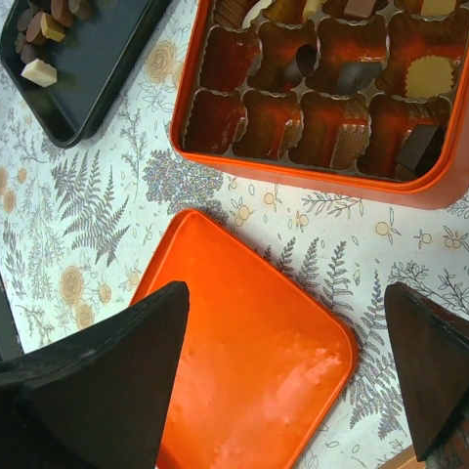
Looking at this image, is the gripper to the left of the orange tin near x=265, y=126? Reply YES or NO.
=> NO.
Would the fingertips undershoot the orange tin near x=265, y=126 if the gripper advanced 9 cm? Reply YES or NO.
=> YES.
